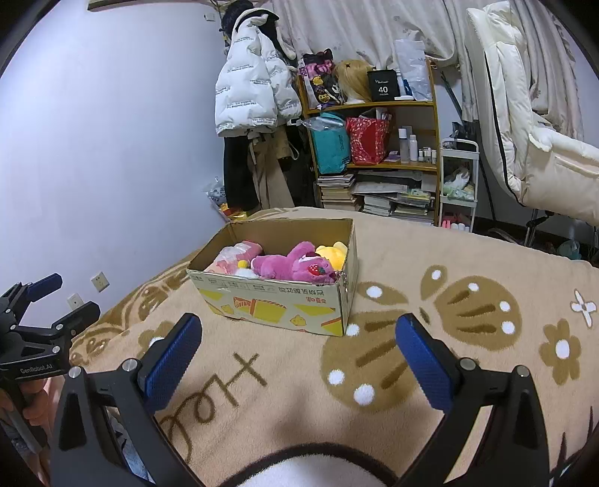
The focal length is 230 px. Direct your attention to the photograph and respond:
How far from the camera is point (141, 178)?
102.7cm

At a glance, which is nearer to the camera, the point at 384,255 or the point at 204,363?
the point at 204,363

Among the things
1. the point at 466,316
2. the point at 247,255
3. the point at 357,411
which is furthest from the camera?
the point at 247,255

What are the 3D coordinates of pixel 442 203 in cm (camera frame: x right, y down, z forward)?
(69.8, -22.0, 95.1)

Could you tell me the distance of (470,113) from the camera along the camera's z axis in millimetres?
758

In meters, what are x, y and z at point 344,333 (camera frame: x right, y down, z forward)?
(0.065, 0.122, 0.311)

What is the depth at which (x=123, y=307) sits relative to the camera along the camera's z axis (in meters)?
0.45

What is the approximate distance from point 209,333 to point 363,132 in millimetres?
1084

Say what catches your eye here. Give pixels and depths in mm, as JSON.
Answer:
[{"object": "pink plush bear", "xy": [292, 264], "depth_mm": 287}]

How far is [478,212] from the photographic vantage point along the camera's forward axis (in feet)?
3.51

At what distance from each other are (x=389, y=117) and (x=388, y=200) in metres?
0.45

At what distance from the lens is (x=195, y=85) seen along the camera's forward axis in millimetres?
1098

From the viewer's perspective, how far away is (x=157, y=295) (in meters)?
0.48

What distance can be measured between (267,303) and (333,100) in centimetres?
113.2

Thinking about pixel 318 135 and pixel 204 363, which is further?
pixel 318 135

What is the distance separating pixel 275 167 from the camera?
49.58 inches

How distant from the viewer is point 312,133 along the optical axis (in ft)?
3.58

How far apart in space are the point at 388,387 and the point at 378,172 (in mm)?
1115
